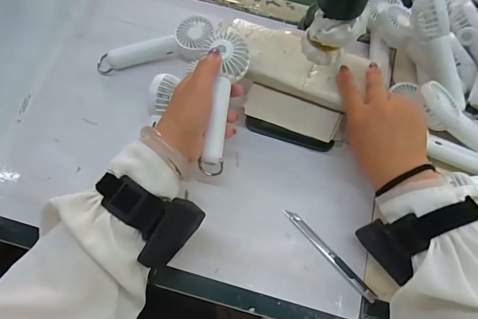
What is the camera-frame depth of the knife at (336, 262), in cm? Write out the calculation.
Opposite edges: (285, 210), (374, 301)
Physical size across the view ≈ 14.7 cm
Apparent size = √((374 - 285)² + (301 - 210)²) = 127 px
Focal length ≈ 340 px
Distance from the camera = focal length × physical size / apparent size = 340 × 14.7 / 127 = 39.4 cm
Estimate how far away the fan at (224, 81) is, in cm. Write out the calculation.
Opposite edges: (224, 31), (220, 173)
Physical size across the view ≈ 15.9 cm
Apparent size = √((224 - 220)² + (173 - 31)²) = 142 px
Distance from the camera = focal length × physical size / apparent size = 340 × 15.9 / 142 = 38.1 cm
